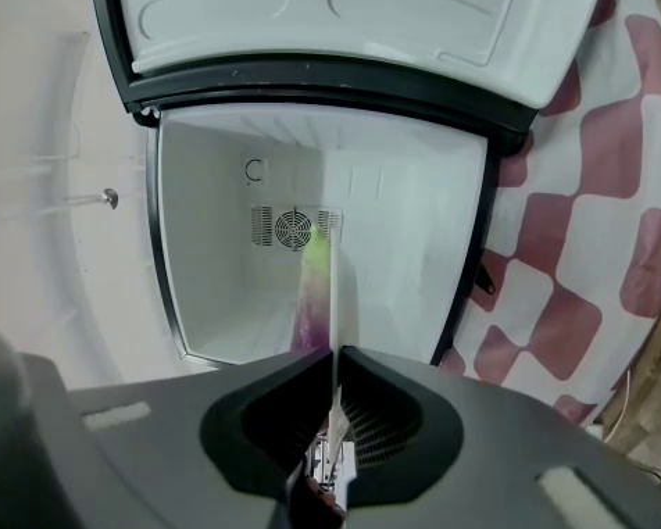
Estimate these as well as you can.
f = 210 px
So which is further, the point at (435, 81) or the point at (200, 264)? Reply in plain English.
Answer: Given the point at (435, 81) and the point at (200, 264), the farther one from the lens is the point at (200, 264).
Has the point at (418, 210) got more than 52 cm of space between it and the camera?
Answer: no
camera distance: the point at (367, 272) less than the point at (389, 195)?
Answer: no
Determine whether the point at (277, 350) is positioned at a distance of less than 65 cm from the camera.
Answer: yes
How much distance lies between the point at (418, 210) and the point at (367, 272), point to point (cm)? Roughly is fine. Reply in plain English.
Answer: The actual distance between the point at (418, 210) and the point at (367, 272) is close to 19 cm.
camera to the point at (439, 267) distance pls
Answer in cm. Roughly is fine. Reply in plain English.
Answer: The camera sees the point at (439, 267) at a depth of 32 cm.
